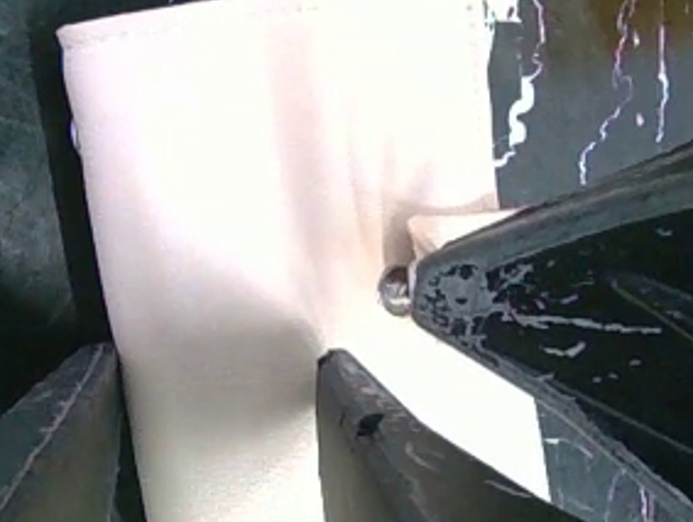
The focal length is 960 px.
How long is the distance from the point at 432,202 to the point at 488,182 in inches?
0.48

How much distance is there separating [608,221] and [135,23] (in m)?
0.068

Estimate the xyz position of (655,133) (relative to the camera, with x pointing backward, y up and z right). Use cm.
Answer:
(-22.1, 2.8, 6.8)

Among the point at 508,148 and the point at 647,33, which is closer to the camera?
the point at 508,148

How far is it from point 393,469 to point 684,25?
0.162 meters

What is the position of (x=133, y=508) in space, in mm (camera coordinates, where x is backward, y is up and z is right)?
(-155, -41, -35)

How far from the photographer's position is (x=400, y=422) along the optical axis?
11.2 centimetres

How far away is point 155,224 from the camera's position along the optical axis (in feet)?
0.450

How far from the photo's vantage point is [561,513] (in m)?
0.088

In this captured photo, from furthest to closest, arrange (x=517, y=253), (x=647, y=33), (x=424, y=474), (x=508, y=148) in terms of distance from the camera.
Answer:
(x=647, y=33), (x=508, y=148), (x=517, y=253), (x=424, y=474)

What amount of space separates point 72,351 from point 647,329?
8.3cm

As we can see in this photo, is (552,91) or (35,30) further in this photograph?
(552,91)

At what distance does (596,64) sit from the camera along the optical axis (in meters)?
0.208

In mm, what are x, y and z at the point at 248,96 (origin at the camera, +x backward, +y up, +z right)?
(-140, 24, -15)

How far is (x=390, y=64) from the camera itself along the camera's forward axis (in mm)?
152

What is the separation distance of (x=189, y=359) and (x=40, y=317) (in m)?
0.024

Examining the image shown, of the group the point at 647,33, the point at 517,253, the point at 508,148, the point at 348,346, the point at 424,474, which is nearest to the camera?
the point at 424,474

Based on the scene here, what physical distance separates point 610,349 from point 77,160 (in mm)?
81

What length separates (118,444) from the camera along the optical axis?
0.487 ft

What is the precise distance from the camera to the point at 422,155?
157mm

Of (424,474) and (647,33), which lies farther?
(647,33)

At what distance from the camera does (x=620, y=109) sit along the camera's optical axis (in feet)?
0.701

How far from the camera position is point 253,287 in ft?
0.476
